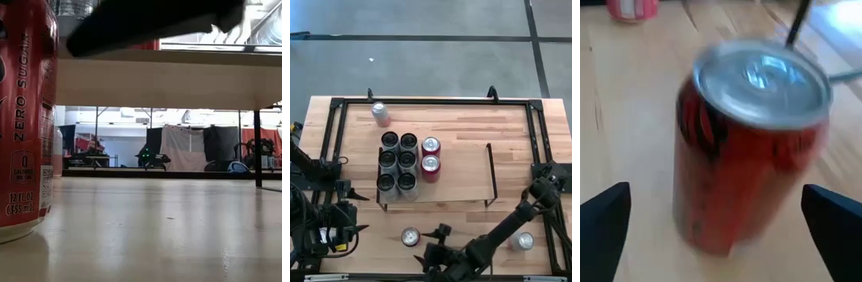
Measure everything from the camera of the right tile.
camera to the can at x=751, y=146 distance pls
Answer:
0.099 m
Is the spot at x=731, y=89 more distant from the camera than 0.071 m? Write 1 for yes and 0 for no.
Answer:
1
Compare the depth of the spot at x=832, y=13 and the spot at x=802, y=253. Which is farther?
Answer:
the spot at x=832, y=13
distance from camera to the spot at x=729, y=233?
Answer:
0.151 m
depth of the spot at x=682, y=100
Answer:
0.111 m
How far is the spot at x=777, y=196 to the can at x=751, y=146?
Answer:
0.041 m
How far away does the spot at x=777, y=196 sit from the point where this was shot?
Answer:
0.128 m
